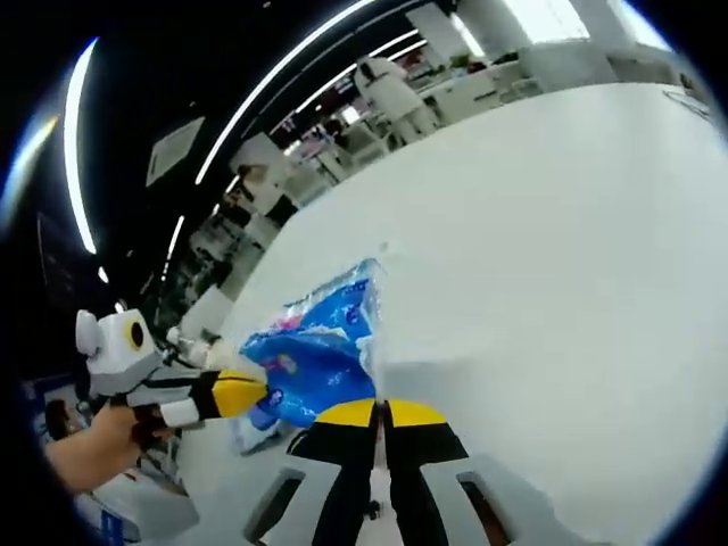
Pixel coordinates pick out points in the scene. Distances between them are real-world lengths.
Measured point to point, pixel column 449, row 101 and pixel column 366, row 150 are 116 cm apart.
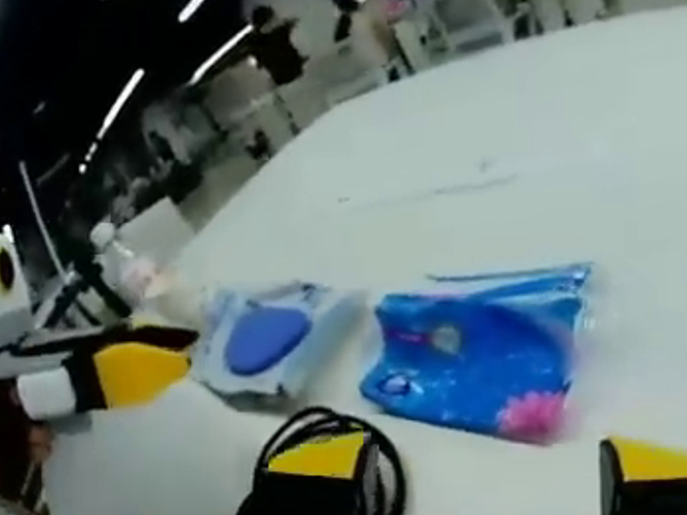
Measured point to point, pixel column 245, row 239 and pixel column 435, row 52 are 341 cm apart.
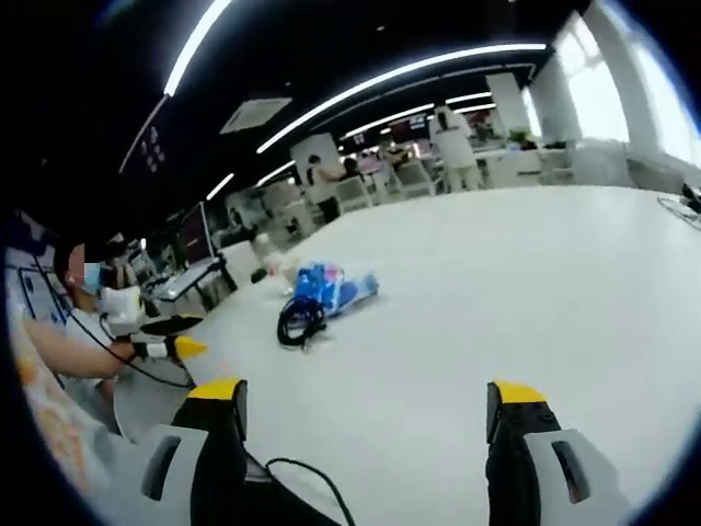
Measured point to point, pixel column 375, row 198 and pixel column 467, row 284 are 297 cm apart.
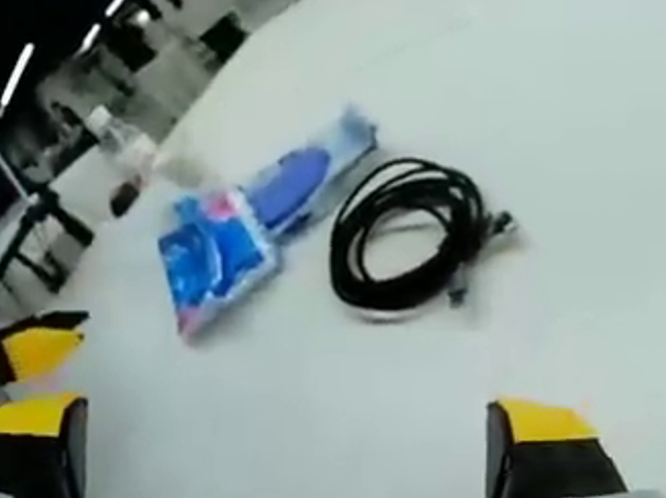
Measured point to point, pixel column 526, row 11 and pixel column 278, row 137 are 32 cm apart.
